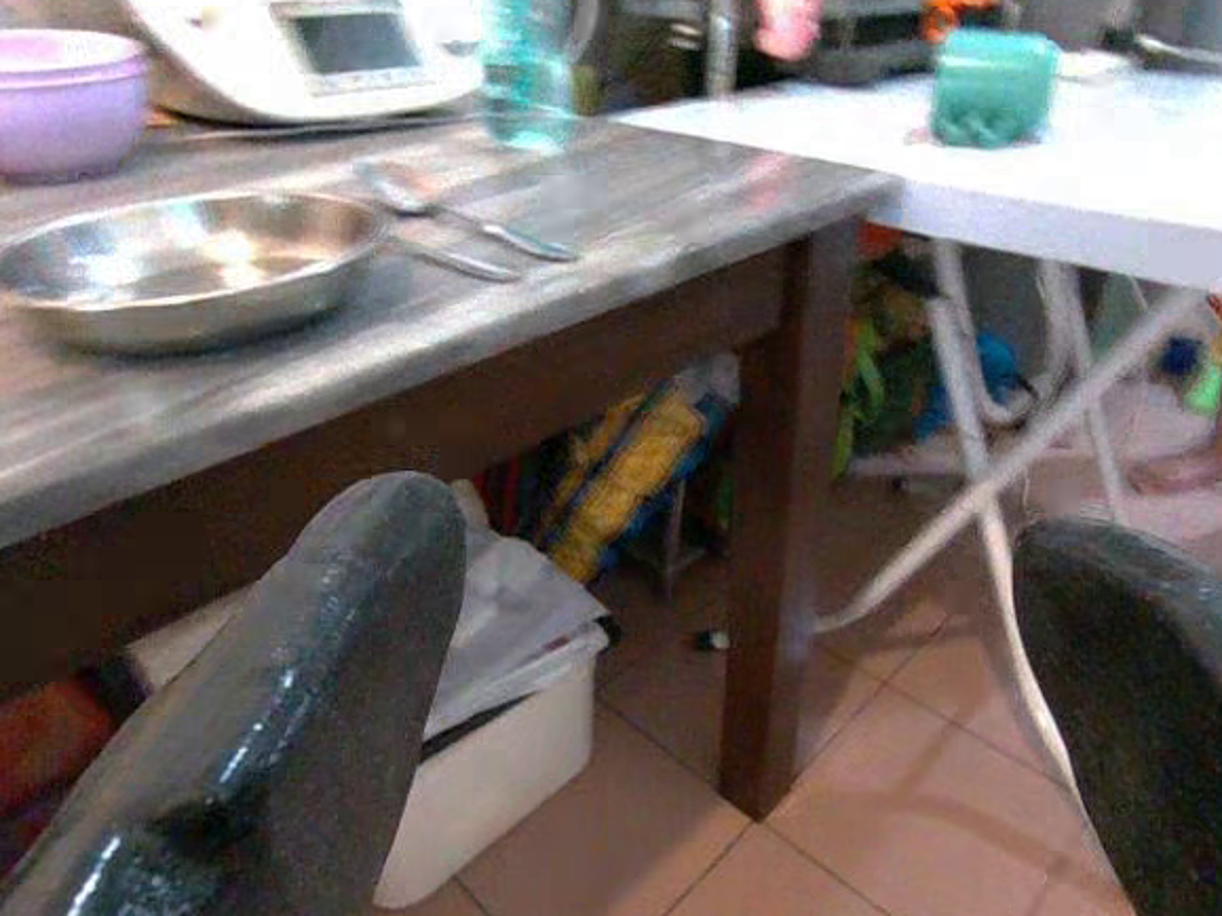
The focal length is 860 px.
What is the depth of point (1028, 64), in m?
0.688
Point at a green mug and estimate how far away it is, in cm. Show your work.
Position in the image: (997, 77)
Edge pixels: (936, 83), (1052, 96)
Apparent size = √((1052 − 936)² + (96 − 83)²) = 117 px
True size ≈ 9.2 cm
Distance = focal length × true size / apparent size = 860 × 9.2 / 117 = 67.6 cm
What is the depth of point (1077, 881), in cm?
92.0
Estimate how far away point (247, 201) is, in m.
0.422
